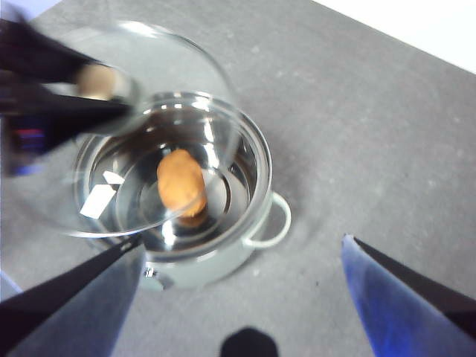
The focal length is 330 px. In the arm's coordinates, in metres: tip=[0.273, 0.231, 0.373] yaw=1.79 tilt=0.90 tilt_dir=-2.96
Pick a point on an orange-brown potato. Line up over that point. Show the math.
Orange-brown potato: pixel (181, 184)
Going straight down, the gripper lands at: (229, 335)
Error right in the image ≈ -0.067 m
Error up in the image ≈ 0.162 m
Image right, in the arm's axes = (cos(yaw), sin(yaw)) = (cos(1.79), sin(1.79)) = (-0.217, 0.976)
Image up, in the arm's axes = (-sin(yaw), cos(yaw)) = (-0.976, -0.217)
Move = error right × image right + error up × image up = -0.067 × (-0.217, 0.976) + 0.162 × (-0.976, -0.217) = (-0.144, -0.101) m
New position = tip + move = (0.273, 0.231) + (-0.144, -0.101) = (0.129, 0.130) m
Distance to move = √((-0.144)² + (-0.101)²) = 0.176 m
Lined up before the move (within 0.02 m)? 0.176 ≥ 0.02, so no
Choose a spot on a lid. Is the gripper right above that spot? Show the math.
Lid: pixel (151, 174)
Going straight down, the gripper lands at: (229, 335)
Error right in the image ≈ -0.120 m
Error up in the image ≈ 0.205 m
Image right, in the arm's axes = (cos(yaw), sin(yaw)) = (cos(1.79), sin(1.79)) = (-0.217, 0.976)
Image up, in the arm's axes = (-sin(yaw), cos(yaw)) = (-0.976, -0.217)
Move = error right × image right + error up × image up = -0.120 × (-0.217, 0.976) + 0.205 × (-0.976, -0.217) = (-0.174, -0.162) m
New position = tip + move = (0.273, 0.231) + (-0.174, -0.162) = (0.099, 0.069) m
Distance to move = √((-0.174)² + (-0.162)²) = 0.238 m
Lined up (within 0.02 m)? 0.238 ≥ 0.02, so no
